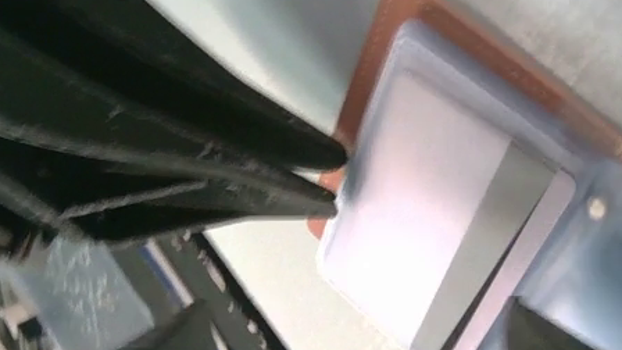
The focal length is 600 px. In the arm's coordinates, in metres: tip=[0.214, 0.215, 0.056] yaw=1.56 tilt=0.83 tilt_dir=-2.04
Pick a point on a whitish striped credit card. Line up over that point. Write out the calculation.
Whitish striped credit card: pixel (421, 220)
Going straight down, the gripper lands at: (441, 260)
Error right in the picture: about -0.007 m
Error up in the picture: about 0.011 m
Picture right, in the arm's axes = (cos(yaw), sin(yaw)) = (cos(1.56), sin(1.56)) = (0.011, 1.000)
Picture up, in the arm's axes = (-sin(yaw), cos(yaw)) = (-1.000, 0.011)
Move = error right * picture right + error up * picture up = -0.007 * (0.011, 1.000) + 0.011 * (-1.000, 0.011) = (-0.011, -0.007) m
New position = tip + move = (0.214, 0.215) + (-0.011, -0.007) = (0.203, 0.208) m
Distance to move = sqrt((-0.011)^2 + (-0.007)^2) = 0.013 m
Lined up to begin with (within 0.02 m)? 0.013 < 0.02, so yes
